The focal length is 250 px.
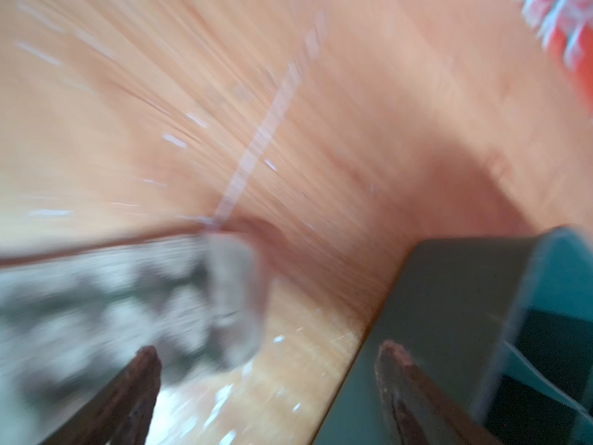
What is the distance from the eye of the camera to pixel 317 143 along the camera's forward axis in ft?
0.61

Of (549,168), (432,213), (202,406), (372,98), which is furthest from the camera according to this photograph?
(549,168)

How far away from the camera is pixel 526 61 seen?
11.10 inches

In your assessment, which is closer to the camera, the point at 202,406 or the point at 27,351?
the point at 27,351

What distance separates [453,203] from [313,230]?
0.14m

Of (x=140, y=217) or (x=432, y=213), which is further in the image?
(x=432, y=213)

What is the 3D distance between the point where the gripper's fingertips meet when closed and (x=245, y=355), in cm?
8.2

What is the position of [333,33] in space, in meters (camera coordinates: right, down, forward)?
(0.027, -0.137, 0.192)

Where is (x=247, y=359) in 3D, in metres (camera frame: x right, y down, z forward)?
(-0.034, 0.085, 0.166)

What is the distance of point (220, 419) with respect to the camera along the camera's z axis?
0.16m

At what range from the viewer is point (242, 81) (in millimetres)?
164

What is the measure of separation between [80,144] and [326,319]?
190 mm

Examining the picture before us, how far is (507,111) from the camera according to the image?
269mm

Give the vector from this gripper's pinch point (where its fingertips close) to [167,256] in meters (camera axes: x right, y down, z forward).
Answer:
(-0.066, -0.029, 0.046)

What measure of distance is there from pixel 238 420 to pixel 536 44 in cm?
43.5

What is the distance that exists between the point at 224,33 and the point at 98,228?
141 mm

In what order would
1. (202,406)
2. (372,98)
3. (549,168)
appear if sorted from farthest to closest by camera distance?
(549,168) > (372,98) > (202,406)

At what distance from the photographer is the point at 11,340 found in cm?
11.0

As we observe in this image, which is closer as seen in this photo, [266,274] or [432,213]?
[266,274]

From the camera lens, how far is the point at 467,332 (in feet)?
0.47

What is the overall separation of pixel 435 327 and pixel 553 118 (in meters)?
0.29

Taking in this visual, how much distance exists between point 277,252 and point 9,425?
15.8 centimetres

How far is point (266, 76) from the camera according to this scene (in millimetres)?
171

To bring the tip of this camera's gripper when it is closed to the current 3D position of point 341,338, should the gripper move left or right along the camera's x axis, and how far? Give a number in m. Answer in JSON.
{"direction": "right", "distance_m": 0.044}

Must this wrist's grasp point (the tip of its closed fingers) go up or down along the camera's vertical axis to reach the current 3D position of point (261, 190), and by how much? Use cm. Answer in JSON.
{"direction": "up", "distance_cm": 6.9}

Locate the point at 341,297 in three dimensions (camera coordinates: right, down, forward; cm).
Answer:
(3.2, 5.2, 19.4)

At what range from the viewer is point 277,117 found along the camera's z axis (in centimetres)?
17.4
